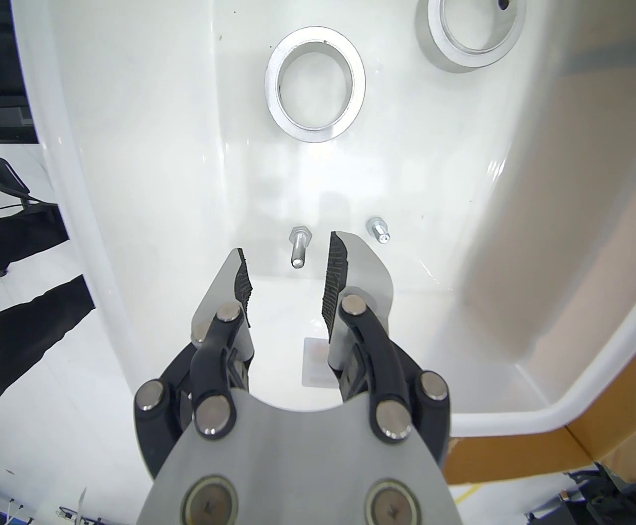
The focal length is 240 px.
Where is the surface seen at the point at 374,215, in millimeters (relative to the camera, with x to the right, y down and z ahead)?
(45, -26, 158)

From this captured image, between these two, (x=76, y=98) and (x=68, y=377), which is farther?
(x=68, y=377)

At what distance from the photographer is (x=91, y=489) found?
179.1cm

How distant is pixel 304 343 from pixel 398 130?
5.27 inches

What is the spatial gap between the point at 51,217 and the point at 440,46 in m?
1.027

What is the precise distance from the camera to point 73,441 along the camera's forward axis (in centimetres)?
178.3

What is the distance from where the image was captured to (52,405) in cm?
161.7

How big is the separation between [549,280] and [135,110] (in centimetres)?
24.0

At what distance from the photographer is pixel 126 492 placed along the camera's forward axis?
191.7 centimetres

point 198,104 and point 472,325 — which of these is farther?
point 472,325

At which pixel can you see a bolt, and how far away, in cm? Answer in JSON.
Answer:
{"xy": [299, 245], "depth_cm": 14.8}

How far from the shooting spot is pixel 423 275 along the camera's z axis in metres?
0.177

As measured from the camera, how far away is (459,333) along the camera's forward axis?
152mm

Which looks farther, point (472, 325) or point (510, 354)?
point (472, 325)

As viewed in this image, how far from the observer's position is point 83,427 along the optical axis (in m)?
1.700

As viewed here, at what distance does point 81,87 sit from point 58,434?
115.72 inches

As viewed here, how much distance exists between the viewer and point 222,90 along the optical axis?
12.7 cm

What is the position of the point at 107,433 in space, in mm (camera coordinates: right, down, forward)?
(-1486, 1346, 1698)
